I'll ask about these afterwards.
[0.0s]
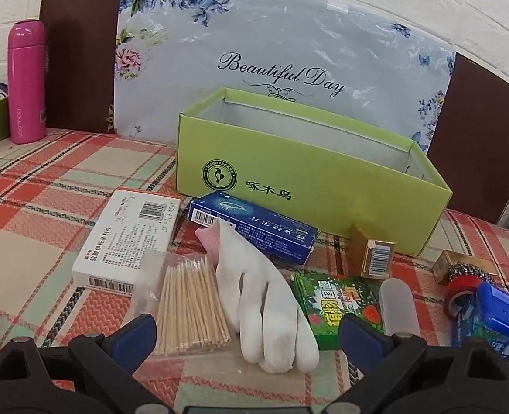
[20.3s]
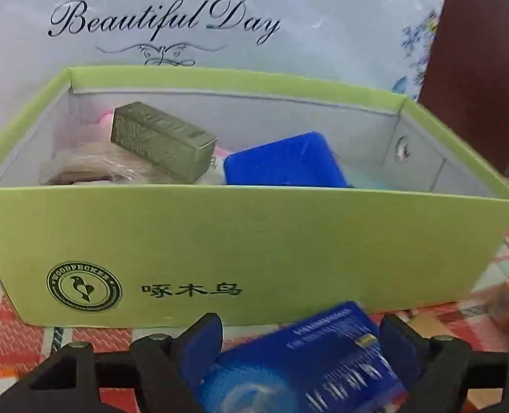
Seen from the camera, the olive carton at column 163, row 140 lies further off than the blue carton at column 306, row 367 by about 4.8 cm.
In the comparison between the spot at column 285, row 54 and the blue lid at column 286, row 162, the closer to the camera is the blue lid at column 286, row 162.
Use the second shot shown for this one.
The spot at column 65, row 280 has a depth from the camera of 14.5 cm.
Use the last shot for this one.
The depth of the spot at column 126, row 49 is 24.0 cm.
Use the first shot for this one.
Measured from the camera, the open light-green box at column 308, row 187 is 31.1 cm away.
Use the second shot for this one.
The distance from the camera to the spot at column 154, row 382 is 7.6 cm.
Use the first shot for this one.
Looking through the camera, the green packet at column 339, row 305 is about 22.4 cm away.
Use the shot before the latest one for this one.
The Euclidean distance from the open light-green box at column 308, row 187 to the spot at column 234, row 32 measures 24.6 cm.
